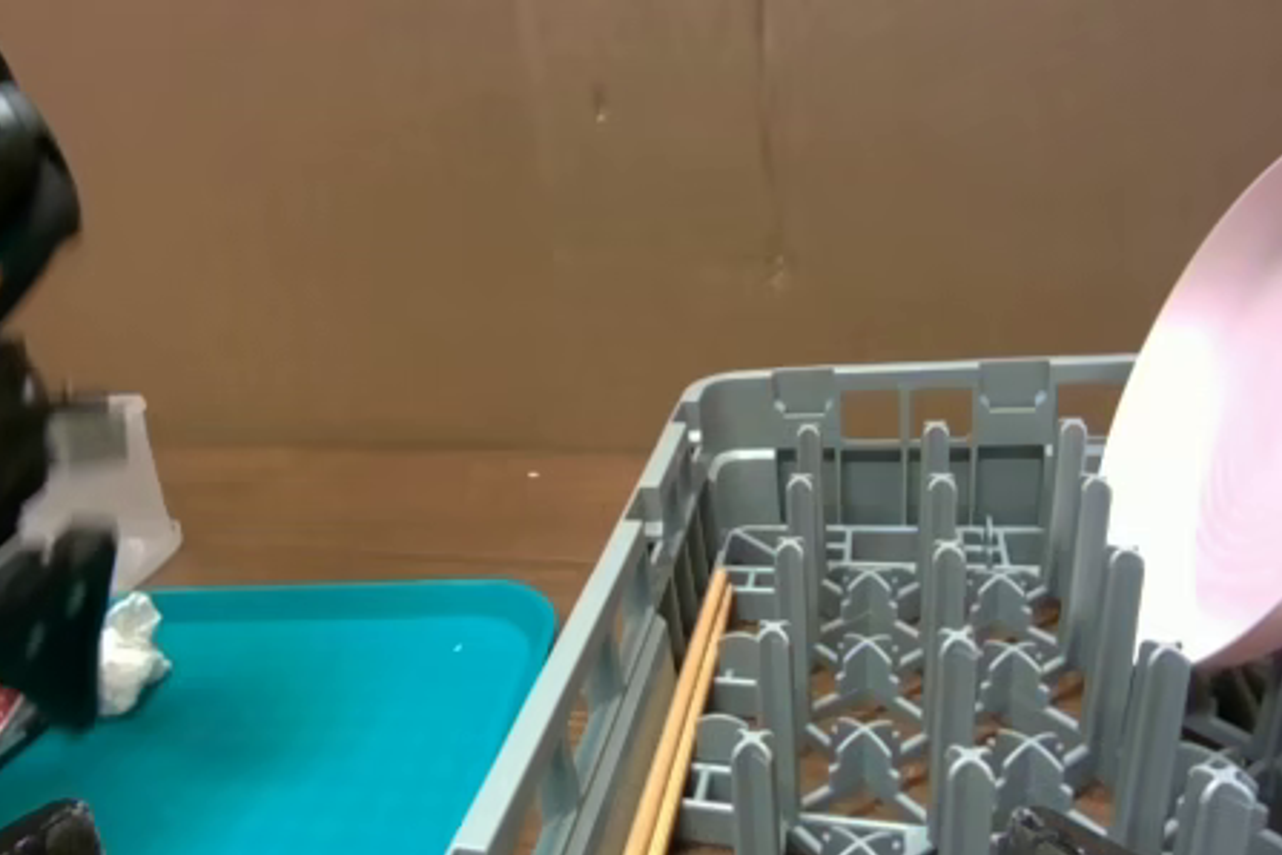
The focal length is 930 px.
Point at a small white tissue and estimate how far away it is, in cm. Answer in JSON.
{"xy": [136, 664], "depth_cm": 45.8}
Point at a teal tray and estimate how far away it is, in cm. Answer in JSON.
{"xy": [282, 778], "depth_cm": 39.8}
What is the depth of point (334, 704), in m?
0.44
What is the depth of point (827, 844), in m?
0.29
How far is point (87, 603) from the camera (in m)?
0.33
